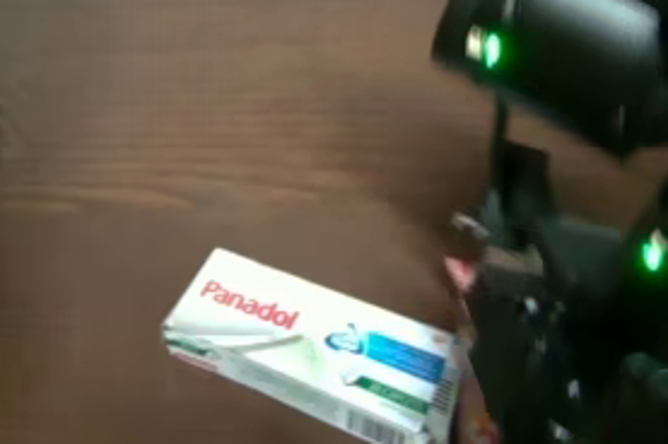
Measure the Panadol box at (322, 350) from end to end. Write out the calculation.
Actual span ~ 12.6 cm
Opposite edges: (187, 292), (451, 406)
Span in the image = sqrt((451 - 187)**2 + (406 - 292)**2) = 288 px
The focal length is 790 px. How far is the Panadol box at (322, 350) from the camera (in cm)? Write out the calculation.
Depth = focal length * actual span / span in the image = 790 * 12.6 / 288 = 34.6 cm
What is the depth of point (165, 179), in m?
0.451
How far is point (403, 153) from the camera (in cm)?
45.7
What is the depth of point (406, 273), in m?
0.394
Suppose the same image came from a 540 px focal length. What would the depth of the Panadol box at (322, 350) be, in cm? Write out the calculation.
Depth = focal length * actual span / span in the image = 540 * 12.6 / 288 = 23.6 cm
